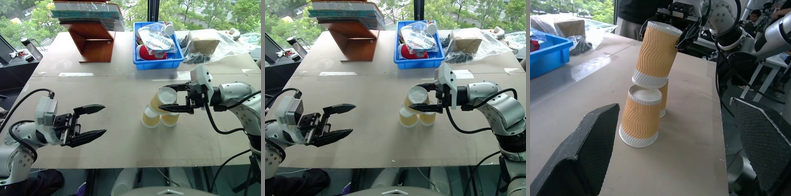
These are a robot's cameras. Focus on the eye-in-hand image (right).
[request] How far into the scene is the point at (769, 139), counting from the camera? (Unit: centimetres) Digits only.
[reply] 6.6
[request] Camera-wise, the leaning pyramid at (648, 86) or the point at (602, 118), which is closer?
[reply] point at (602, 118)
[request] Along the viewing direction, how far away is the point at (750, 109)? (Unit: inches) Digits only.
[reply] 3.2
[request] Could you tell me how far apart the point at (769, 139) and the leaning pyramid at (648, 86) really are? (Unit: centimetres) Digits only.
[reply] 18.4
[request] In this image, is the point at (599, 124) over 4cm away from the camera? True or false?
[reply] true
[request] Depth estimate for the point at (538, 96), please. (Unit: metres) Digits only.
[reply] 0.324
